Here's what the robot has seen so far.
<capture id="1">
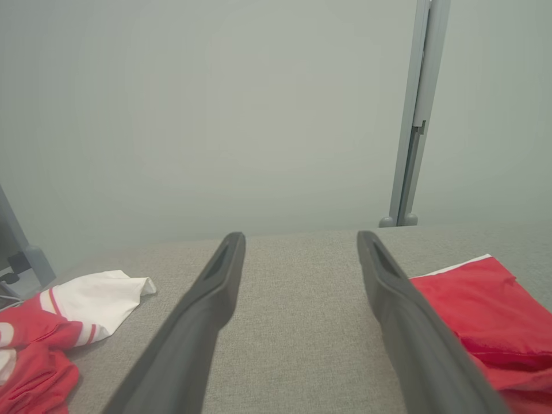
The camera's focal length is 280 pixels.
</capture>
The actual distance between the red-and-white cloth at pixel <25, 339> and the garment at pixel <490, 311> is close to 17in.
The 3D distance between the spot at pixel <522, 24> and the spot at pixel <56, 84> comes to 40in.
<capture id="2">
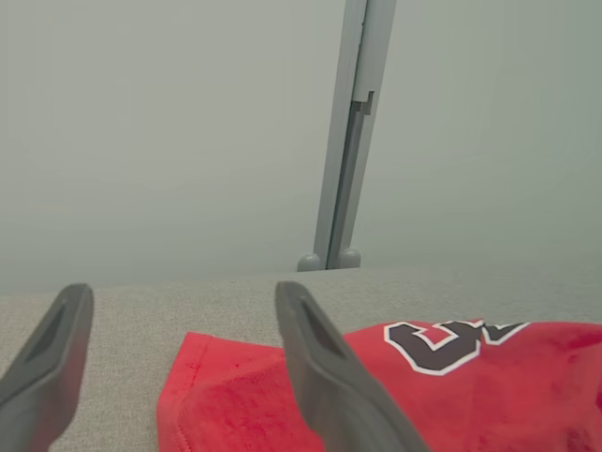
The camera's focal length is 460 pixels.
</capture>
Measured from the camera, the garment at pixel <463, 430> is 10in away.
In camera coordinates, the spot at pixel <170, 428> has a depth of 9in.
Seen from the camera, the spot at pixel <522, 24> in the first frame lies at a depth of 23in.
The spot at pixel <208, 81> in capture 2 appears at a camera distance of 25in.
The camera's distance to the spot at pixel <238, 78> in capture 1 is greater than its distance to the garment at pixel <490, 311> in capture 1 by 16in.
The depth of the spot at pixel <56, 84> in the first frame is 25in.
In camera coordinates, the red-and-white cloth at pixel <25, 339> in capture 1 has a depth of 10in.
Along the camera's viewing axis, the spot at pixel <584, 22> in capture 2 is 32in out.
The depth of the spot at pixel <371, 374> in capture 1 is 9in.
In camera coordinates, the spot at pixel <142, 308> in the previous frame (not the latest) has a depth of 14in.
